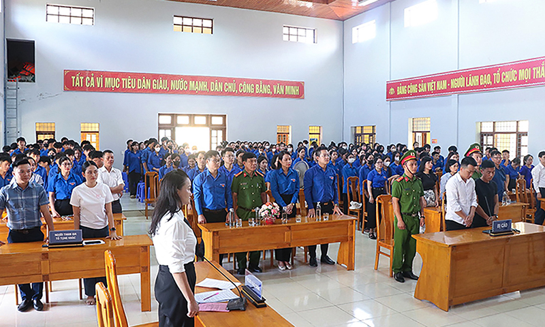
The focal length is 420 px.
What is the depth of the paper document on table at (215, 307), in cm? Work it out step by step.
Edges: (199, 307), (227, 307)
True size ≈ 18.1 cm
Size in pixels = 227 − 199 = 28 px
Depth = focal length × true size ÷ size in pixels = 420 × 18.1 ÷ 28 = 271.5 cm
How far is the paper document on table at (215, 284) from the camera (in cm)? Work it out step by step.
Edges: (195, 285), (241, 284)
True size ≈ 33.7 cm
Size in pixels = √((241 − 195)² + (285 − 284)²) = 46 px
Depth = focal length × true size ÷ size in pixels = 420 × 33.7 ÷ 46 = 307.7 cm
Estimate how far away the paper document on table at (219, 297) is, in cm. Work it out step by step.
Edges: (195, 300), (238, 296)
True size ≈ 29.6 cm
Size in pixels = √((238 − 195)² + (300 − 296)²) = 43 px
Depth = focal length × true size ÷ size in pixels = 420 × 29.6 ÷ 43 = 289.1 cm
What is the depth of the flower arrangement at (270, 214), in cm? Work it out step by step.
Edges: (269, 201), (269, 224)
True size ≈ 28.9 cm
Size in pixels = 224 − 201 = 23 px
Depth = focal length × true size ÷ size in pixels = 420 × 28.9 ÷ 23 = 527.7 cm
